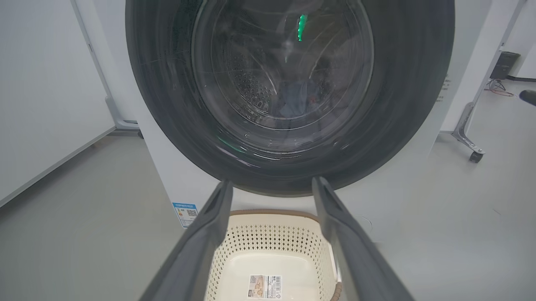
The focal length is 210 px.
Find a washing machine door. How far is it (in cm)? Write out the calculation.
Position in the image: (167, 104)
Endpoints: (143, 98), (435, 98)
Apparent size = 435 - 143 = 292 px
Physical size ≈ 49.6 cm
Distance = focal length × physical size / apparent size = 210 × 49.6 / 292 = 35.7 cm
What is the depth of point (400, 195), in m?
0.467
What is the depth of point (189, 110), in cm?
40.5
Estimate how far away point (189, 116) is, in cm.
40.7
